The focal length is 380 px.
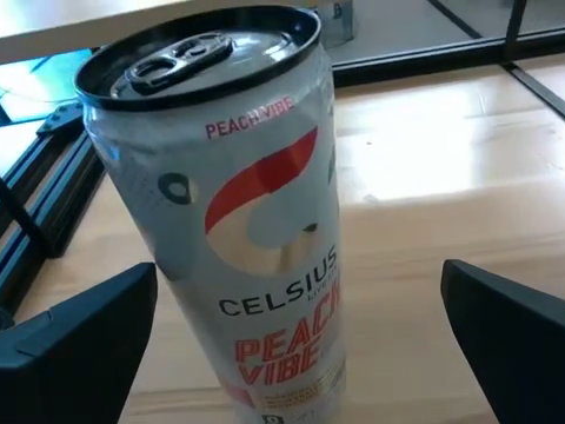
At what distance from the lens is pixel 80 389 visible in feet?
0.225

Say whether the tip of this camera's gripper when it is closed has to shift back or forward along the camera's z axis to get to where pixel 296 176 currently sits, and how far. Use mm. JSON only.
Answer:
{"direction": "back", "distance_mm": 28}

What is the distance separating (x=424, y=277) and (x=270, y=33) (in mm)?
168

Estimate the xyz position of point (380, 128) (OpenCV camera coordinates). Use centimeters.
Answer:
(8.5, -7.2, 33.7)

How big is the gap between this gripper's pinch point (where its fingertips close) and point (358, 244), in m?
0.140

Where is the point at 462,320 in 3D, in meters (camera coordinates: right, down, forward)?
(0.045, 0.028, 0.098)

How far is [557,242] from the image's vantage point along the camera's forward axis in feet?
0.734

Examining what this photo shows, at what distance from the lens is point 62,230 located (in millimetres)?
283

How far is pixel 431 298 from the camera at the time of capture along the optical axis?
207 millimetres

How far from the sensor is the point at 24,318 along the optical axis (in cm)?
23.2

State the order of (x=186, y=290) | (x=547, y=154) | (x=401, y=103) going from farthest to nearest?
(x=401, y=103) > (x=547, y=154) > (x=186, y=290)

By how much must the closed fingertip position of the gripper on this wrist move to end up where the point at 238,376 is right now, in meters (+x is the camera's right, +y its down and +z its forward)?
(-0.018, 0.032, 0.009)

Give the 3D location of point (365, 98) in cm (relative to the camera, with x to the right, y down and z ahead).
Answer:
(8.2, -11.2, 38.2)

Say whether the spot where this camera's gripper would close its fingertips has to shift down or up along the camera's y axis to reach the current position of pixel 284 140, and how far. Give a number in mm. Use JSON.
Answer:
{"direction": "up", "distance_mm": 34}

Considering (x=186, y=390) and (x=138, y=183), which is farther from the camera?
(x=186, y=390)

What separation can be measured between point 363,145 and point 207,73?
0.829ft

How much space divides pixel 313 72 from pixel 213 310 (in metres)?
0.063

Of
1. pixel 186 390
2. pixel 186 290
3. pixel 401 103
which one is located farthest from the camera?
pixel 401 103

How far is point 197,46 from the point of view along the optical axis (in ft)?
0.300

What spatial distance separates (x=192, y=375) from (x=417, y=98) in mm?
311

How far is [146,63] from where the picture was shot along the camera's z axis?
0.300 ft

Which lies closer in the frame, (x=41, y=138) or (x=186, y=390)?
(x=186, y=390)

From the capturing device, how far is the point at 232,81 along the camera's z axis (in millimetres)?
68

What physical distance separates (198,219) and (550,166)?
0.279 meters

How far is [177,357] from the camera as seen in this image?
0.200m
